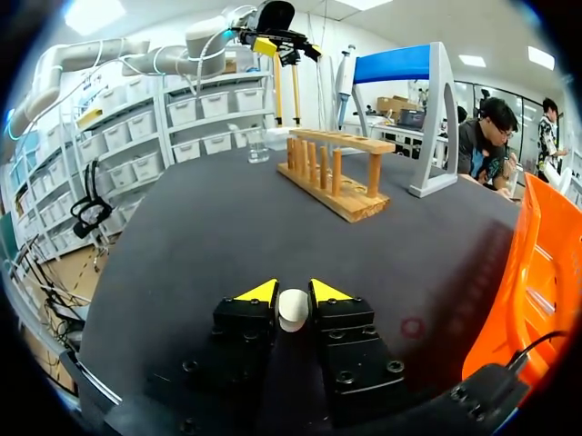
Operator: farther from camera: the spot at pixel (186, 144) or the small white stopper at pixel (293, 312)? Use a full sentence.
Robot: Comparing the spot at pixel (186, 144) with the small white stopper at pixel (293, 312), the object at greater depth is the spot at pixel (186, 144).
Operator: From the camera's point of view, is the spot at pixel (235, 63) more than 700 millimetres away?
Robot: yes
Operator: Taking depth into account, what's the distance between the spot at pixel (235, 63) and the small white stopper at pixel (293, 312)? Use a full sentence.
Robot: Measured in 3D, the distance from the spot at pixel (235, 63) to the small white stopper at pixel (293, 312) is 2350 millimetres.
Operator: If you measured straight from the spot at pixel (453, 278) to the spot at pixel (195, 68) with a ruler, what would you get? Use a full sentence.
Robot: The spot at pixel (195, 68) lies at a distance from the spot at pixel (453, 278) of about 639 millimetres.
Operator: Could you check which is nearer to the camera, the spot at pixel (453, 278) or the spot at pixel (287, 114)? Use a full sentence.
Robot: Of the spot at pixel (287, 114) and the spot at pixel (453, 278), the one nearer the lens is the spot at pixel (453, 278).
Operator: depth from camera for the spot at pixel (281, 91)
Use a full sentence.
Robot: The camera is separated from the spot at pixel (281, 91) by 2153 millimetres.
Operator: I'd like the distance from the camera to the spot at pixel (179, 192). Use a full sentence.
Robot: The estimated depth of the spot at pixel (179, 192) from the camera is 359 millimetres.
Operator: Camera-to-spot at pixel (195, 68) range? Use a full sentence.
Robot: Relative to the camera, the spot at pixel (195, 68) sits at a depth of 350 millimetres.
